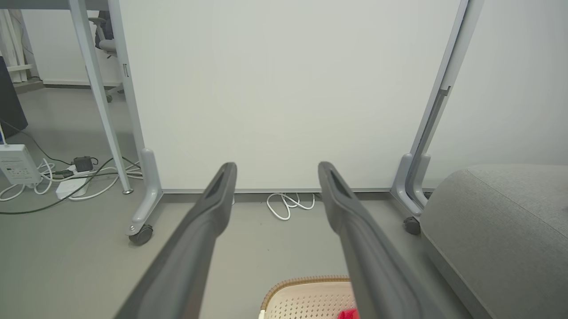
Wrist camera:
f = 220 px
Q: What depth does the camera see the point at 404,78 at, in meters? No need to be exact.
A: 0.70 m
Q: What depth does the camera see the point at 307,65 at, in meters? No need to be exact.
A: 0.65 m
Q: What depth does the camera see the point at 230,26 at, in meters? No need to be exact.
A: 0.59 m
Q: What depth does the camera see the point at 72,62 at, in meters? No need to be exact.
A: 2.32 m
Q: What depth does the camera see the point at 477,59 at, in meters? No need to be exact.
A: 0.69 m
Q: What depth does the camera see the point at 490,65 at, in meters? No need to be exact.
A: 0.70 m
